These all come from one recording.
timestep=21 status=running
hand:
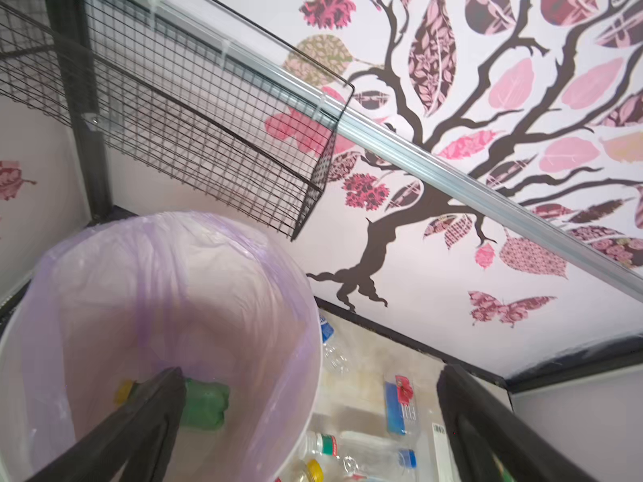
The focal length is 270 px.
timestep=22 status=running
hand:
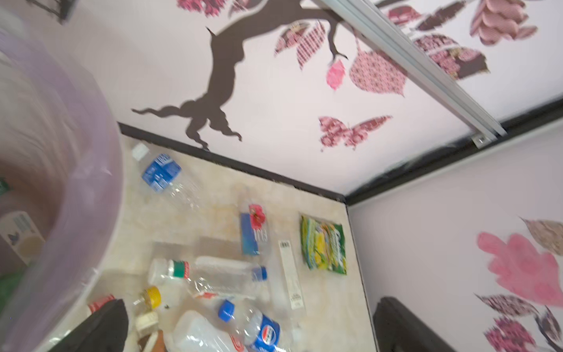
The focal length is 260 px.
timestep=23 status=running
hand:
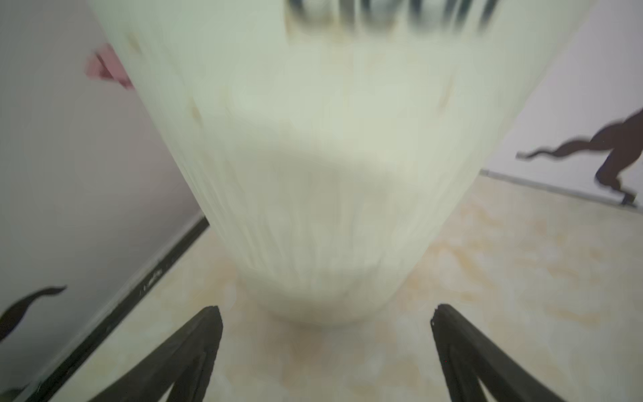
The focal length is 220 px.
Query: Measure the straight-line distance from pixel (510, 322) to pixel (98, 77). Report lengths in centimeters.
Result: 45.3 cm.
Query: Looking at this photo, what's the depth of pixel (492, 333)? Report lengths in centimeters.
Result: 21.4 cm.
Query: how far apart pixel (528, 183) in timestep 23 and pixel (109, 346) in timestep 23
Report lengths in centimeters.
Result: 57.9 cm.
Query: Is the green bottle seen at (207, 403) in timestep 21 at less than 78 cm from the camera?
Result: Yep.
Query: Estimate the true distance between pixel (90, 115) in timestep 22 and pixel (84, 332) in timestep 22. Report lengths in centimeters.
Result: 17.6 cm.
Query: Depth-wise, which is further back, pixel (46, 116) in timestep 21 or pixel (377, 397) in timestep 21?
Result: Pixel (377, 397) in timestep 21.
